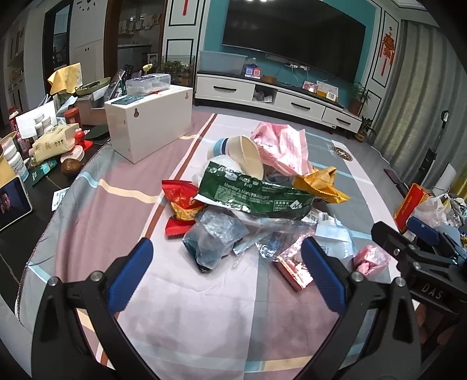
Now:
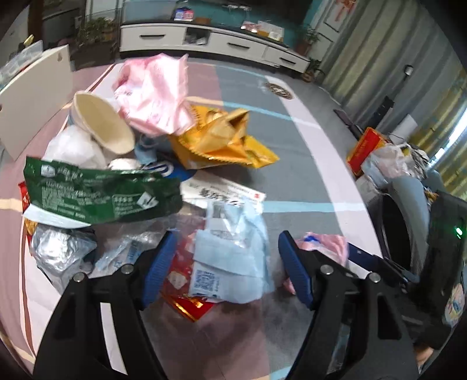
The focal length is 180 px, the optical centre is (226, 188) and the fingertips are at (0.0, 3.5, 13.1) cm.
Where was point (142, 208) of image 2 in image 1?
[290, 209]
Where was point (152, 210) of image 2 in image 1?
[289, 213]
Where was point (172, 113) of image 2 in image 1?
[299, 164]
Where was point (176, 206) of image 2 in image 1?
[305, 212]
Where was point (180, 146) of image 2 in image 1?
[304, 183]
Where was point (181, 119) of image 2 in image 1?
[305, 168]
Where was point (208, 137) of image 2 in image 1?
[319, 180]
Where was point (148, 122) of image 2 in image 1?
[289, 167]
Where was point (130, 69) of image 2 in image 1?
[266, 129]
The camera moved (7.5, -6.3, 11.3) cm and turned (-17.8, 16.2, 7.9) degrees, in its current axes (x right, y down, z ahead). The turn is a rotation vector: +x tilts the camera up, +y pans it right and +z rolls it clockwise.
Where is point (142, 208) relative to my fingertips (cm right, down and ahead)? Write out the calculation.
Match in image 1: (290, 209)
Lens distortion: too large to triangulate
Depth ~ 11.1 cm
Right of the camera ~ -5.7 cm
Down from the camera ~ 1.4 cm
From the fingertips = (right, down, depth) - fingertips = (-5.7, 1.4, 11.1) - (0.0, 3.5, 13.1) = (-5.7, -2.1, -2.0) cm
Between the fingers? no
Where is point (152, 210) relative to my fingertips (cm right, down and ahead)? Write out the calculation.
Match in image 1: (289, 213)
Lens distortion: too large to triangulate
Depth ~ 11.5 cm
Right of the camera ~ -5.1 cm
Down from the camera ~ 1.5 cm
From the fingertips = (right, down, depth) - fingertips = (-5.1, 1.5, 11.5) - (0.0, 3.5, 13.1) = (-5.1, -2.0, -1.6) cm
Between the fingers? no
